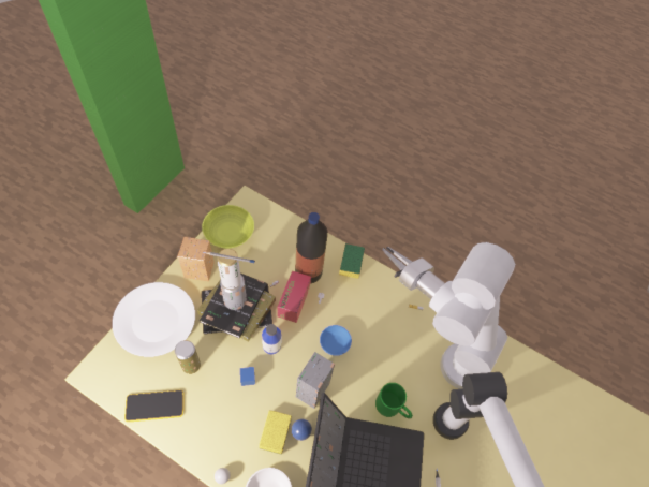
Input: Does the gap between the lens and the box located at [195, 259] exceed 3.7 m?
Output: no
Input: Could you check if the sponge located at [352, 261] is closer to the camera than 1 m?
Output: no
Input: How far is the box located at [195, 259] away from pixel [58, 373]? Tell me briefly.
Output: About 0.98 m apart.
